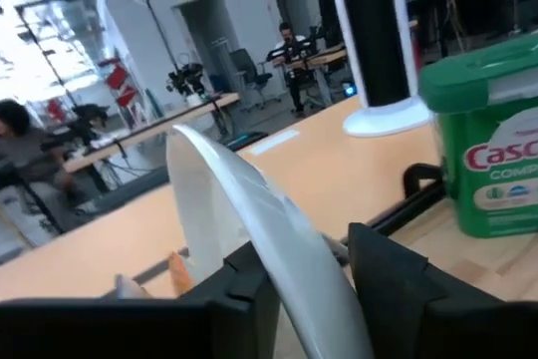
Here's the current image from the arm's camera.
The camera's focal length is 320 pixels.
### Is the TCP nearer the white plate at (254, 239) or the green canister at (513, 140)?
the white plate

